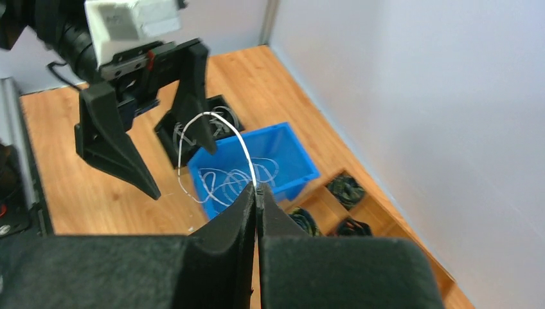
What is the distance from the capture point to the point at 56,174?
580 millimetres

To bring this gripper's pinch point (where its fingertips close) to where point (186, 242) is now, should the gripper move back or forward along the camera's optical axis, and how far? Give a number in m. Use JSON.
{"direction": "back", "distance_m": 0.115}

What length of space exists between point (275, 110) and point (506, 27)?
52.7cm

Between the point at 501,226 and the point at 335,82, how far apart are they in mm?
490

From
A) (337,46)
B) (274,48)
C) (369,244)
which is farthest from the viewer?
(274,48)

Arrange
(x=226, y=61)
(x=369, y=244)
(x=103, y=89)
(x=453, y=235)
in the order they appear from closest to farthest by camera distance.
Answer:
(x=369, y=244), (x=103, y=89), (x=453, y=235), (x=226, y=61)

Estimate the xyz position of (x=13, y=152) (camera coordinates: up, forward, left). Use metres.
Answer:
(0.000, 0.573, 0.538)

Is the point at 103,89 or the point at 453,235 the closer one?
the point at 103,89

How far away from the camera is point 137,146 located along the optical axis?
0.66 metres

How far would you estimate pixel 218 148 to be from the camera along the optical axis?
1.925 ft

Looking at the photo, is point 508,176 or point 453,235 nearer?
point 508,176

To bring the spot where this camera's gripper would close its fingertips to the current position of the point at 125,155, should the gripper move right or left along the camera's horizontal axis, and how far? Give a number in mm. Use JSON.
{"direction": "left", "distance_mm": 122}

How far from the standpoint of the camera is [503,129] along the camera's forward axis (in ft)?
1.54

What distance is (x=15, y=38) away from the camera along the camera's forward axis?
24.8cm

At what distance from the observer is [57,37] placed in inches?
9.76

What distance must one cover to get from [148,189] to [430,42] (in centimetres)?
55.7

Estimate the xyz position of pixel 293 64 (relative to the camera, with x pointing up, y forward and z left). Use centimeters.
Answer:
(28.9, 90.1, -7.6)

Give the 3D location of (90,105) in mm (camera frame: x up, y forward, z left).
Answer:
(34, 201, 132)

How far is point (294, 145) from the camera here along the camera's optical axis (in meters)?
0.63

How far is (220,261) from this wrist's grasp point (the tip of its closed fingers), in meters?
0.10

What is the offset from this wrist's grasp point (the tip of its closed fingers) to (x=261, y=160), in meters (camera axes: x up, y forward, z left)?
(0.000, 0.557, 0.015)

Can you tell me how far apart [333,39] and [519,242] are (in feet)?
1.95

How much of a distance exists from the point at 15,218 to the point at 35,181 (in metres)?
0.08

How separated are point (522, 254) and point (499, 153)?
197 millimetres

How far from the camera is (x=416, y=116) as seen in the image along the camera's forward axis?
59.9 centimetres

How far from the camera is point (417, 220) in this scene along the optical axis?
68.4cm
